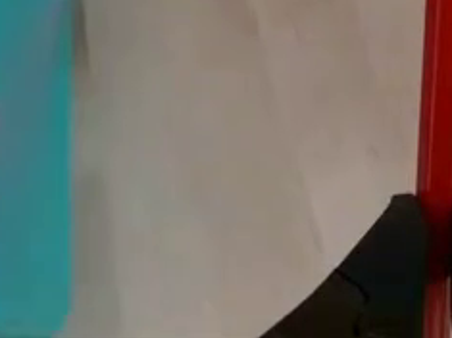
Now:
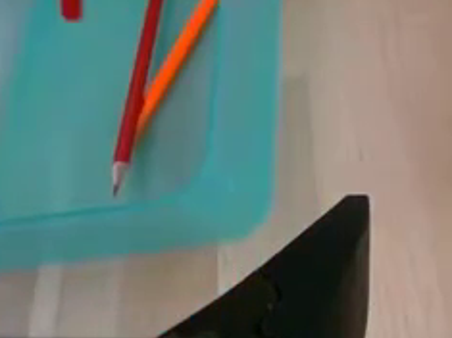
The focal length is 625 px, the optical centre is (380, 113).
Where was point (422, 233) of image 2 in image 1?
[216, 314]
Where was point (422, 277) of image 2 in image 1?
out of view
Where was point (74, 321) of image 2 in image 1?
out of view
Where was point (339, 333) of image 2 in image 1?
on the gripper
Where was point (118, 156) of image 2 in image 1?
out of view
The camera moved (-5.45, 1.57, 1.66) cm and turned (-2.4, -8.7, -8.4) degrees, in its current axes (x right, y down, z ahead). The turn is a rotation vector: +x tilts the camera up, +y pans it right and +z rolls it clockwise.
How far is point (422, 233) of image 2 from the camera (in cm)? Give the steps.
Same point in image 1: (216, 314)
Lens distortion: small
With the camera's turn undone = (216, 314) rotated by (2.4, 8.7, 8.4) degrees = (291, 262)
Disparity in x = 291 − 422 = -131 px
Pixels from centre = 291 − 380 = -89 px
Depth = (focal length × move right − pixels from centre × move ahead) ÷ disparity = (625 × (-5.45) − (-89) × 1.66) ÷ (-131) = (-3406.25 − (-147.74)) ÷ (-131) = -3258.51 ÷ (-131) = 24.9 cm
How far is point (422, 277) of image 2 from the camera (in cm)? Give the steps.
Same point in image 1: out of view, so can't triangulate
Depth by eye ≈ 23.9 cm
